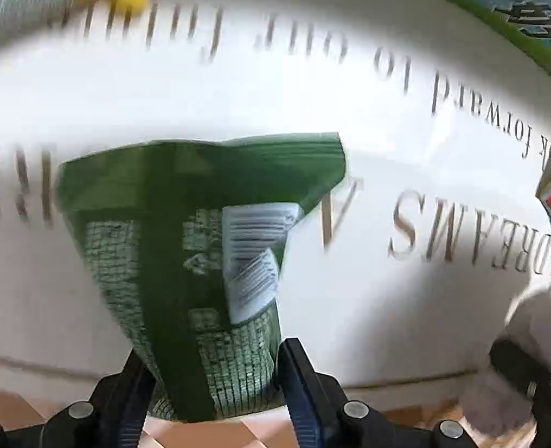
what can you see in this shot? a shiny dark green packet, a white surface with printed lettering, black gripper fingers and a bit of tiled-looking floor.
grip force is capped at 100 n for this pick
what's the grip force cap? 100 n
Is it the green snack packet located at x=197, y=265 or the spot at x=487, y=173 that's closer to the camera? green snack packet located at x=197, y=265
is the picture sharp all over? no, it's fairly blurry
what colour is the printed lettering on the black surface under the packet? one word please white-not-black
